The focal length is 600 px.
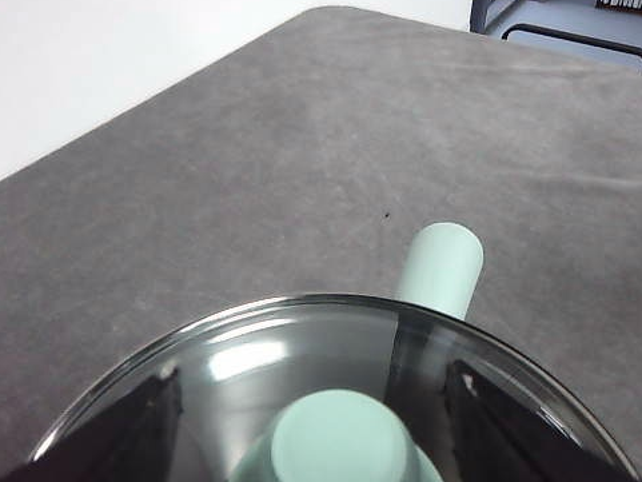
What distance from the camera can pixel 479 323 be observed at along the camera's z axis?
1.256 feet

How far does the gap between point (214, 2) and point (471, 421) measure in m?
0.623

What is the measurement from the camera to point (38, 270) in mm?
417

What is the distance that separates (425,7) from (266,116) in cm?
67.8

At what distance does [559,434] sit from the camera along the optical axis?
3.60 inches

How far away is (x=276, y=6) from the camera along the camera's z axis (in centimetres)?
73.8

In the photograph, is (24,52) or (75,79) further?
(75,79)

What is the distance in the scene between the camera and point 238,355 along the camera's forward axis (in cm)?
20.1

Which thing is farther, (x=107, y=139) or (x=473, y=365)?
(x=107, y=139)

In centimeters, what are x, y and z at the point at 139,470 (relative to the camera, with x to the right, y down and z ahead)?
(-2.9, 3.7, 9.9)

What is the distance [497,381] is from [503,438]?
0.307 feet

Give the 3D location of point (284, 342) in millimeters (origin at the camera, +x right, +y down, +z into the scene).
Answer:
(-12, 34, 205)

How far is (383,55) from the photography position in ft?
2.234

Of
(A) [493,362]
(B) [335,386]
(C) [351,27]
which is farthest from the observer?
(C) [351,27]

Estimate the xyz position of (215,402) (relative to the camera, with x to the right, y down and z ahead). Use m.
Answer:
(-0.034, 0.053, 0.197)

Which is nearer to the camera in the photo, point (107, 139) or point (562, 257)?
point (562, 257)

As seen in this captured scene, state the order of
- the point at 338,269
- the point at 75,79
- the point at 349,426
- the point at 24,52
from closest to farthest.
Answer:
the point at 349,426 → the point at 338,269 → the point at 24,52 → the point at 75,79

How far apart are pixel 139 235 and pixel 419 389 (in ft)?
0.995

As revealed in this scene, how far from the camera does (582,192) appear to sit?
487 mm

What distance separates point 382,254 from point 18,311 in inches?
9.59

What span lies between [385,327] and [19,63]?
0.417 meters

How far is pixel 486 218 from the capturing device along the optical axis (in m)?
0.461

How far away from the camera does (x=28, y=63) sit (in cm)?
48.7
